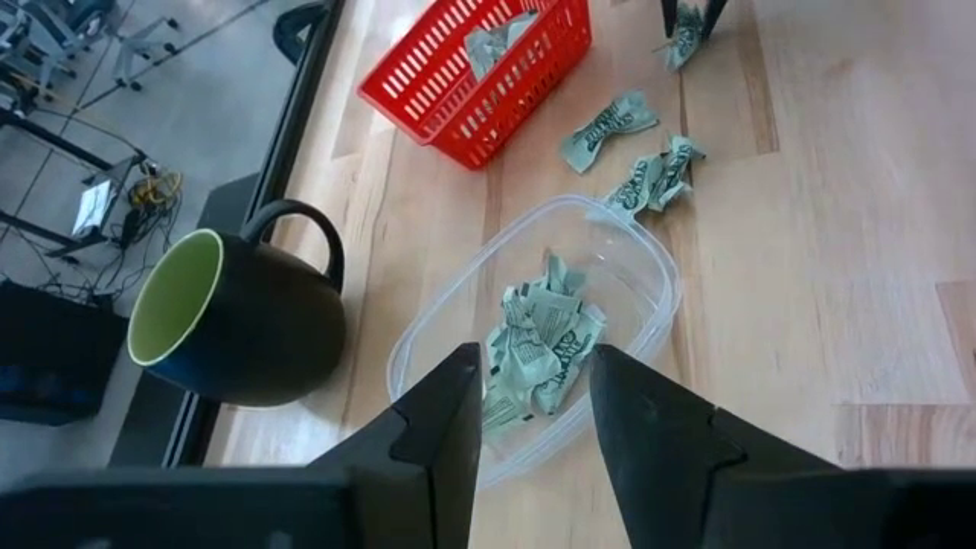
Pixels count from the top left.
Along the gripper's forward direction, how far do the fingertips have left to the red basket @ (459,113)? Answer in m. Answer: 0.223
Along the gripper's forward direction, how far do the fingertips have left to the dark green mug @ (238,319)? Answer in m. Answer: 0.149
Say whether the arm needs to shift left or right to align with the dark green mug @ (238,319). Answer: left
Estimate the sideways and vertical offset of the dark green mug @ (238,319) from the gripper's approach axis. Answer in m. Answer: left: 0.150, down: 0.058
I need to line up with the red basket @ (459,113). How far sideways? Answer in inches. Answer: left: 1.2
